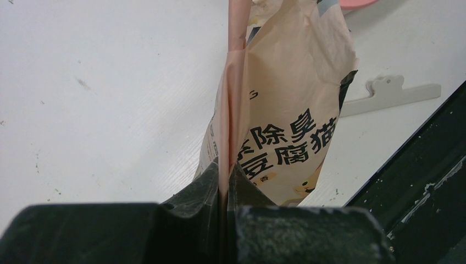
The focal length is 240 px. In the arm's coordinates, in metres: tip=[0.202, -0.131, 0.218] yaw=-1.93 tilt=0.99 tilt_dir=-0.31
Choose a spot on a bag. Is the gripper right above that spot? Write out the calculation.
Bag: pixel (287, 78)
Spot straight below the gripper: (245, 160)
Offset right in the picture ≈ 0.035 m
Offset up in the picture ≈ 0.048 m
Picture right, in the arm's axes = (cos(yaw), sin(yaw)) = (cos(-1.93), sin(-1.93)) = (-0.352, -0.936)
Picture up, in the arm's axes = (-sin(yaw), cos(yaw)) = (0.936, -0.352)
Move = offset right × picture right + offset up × picture up = 0.035 × (-0.352, -0.936) + 0.048 × (0.936, -0.352) = (0.033, -0.050) m
Target = tip + move = (0.202, -0.131) + (0.033, -0.050) = (0.235, -0.181) m
Length of the move = √(0.033² + (-0.050)²) = 0.060 m
Lined up (within 0.02 m)? 0.060 ≥ 0.02, so no
